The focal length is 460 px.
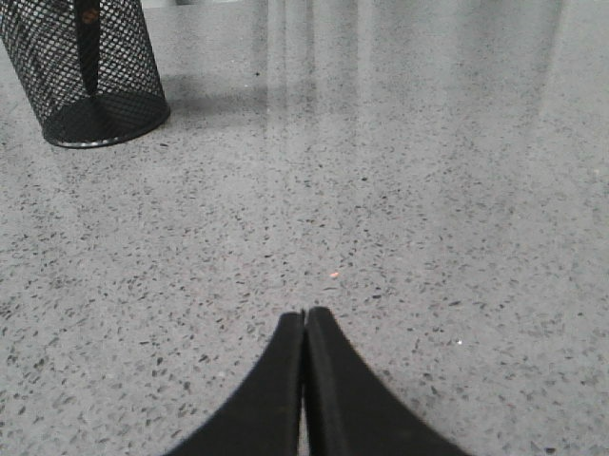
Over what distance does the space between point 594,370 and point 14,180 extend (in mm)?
288

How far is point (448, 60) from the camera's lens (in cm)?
36.7

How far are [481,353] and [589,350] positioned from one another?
0.114ft

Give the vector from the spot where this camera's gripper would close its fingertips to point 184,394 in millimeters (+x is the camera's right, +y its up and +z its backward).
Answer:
(-40, -25, -32)

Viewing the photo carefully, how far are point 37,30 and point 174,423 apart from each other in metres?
0.22

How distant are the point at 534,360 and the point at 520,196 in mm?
93

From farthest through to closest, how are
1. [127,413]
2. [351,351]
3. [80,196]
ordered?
[80,196], [127,413], [351,351]

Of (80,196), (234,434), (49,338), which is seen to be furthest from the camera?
(80,196)

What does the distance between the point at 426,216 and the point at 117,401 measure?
0.474 ft

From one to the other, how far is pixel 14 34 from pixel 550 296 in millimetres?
283

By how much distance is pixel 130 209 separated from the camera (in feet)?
0.77

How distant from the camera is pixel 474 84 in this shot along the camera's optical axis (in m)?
0.33

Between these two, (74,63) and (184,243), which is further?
(74,63)

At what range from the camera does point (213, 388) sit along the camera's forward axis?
15.1cm

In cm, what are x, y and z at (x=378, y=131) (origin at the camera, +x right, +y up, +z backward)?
(4.2, 5.2, -28.2)

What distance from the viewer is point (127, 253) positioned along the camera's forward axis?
0.678 feet

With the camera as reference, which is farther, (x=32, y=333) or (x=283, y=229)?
(x=283, y=229)

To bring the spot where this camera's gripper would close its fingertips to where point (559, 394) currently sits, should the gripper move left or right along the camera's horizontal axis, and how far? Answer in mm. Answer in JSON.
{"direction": "right", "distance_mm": 75}

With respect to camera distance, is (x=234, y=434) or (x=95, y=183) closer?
(x=234, y=434)

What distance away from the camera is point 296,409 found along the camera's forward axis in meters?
0.07

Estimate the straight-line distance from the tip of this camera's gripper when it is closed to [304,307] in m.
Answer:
0.06

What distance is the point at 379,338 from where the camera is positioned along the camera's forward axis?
0.530 feet

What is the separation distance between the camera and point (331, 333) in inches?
3.87

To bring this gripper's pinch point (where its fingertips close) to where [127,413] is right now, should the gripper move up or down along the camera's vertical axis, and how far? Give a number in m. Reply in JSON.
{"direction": "down", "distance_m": 0.029}

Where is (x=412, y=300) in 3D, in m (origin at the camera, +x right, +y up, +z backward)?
(0.039, -0.031, -0.174)

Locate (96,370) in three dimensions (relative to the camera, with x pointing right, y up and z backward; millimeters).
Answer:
(-72, -52, -159)

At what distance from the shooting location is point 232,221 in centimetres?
22.0
